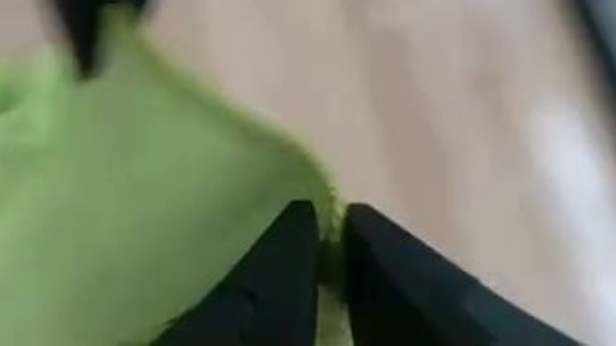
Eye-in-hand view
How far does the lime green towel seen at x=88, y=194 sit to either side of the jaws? 0.057 m left to line up with the lime green towel seen at x=88, y=194.
